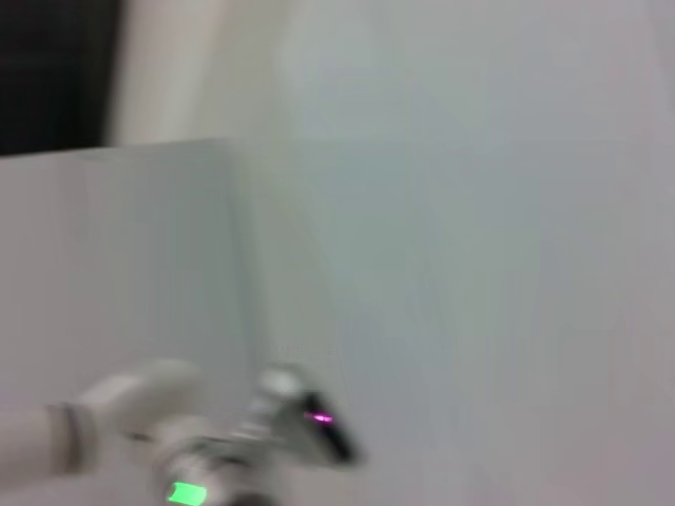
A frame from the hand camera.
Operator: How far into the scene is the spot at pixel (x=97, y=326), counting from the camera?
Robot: Approx. 138.7 cm.
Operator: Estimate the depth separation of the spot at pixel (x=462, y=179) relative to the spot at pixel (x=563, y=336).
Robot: Approx. 10.6 cm.
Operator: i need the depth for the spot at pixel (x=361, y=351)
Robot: Approx. 88.2 cm.
